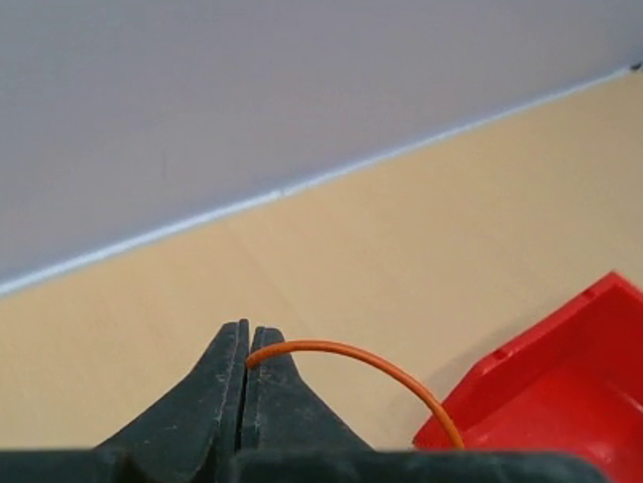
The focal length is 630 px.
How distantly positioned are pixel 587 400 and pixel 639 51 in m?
0.54

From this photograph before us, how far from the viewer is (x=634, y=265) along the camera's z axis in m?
0.56

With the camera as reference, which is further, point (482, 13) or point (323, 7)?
point (482, 13)

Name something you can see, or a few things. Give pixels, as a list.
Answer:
- orange cable (353, 353)

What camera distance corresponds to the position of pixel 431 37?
57.5 cm

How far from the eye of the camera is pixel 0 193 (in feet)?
1.39

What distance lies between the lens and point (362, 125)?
599mm

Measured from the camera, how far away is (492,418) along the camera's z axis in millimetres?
434

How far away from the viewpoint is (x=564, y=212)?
1.985ft

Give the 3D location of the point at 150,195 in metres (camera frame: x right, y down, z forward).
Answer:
(-0.140, -0.038, 0.503)

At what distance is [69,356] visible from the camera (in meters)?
0.43

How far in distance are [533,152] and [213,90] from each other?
36.3 cm

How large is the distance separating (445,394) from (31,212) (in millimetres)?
330

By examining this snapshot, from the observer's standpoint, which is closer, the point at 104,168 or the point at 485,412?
the point at 485,412

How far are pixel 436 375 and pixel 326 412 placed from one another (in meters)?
0.38

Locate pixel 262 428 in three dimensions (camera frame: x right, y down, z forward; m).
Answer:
(-0.008, 0.025, 0.083)

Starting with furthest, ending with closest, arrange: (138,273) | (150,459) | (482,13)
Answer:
(482,13)
(138,273)
(150,459)

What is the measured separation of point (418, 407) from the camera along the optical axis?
0.44 m
